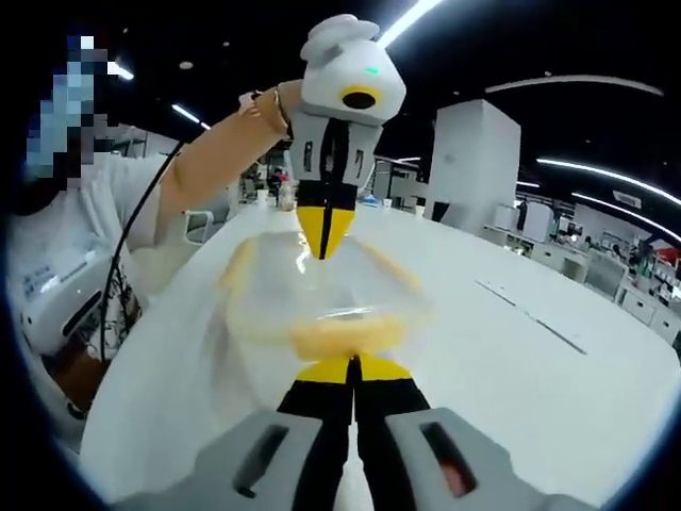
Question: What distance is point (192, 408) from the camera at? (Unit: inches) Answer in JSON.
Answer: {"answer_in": 4.0}

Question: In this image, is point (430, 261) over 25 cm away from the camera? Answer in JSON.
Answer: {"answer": true}

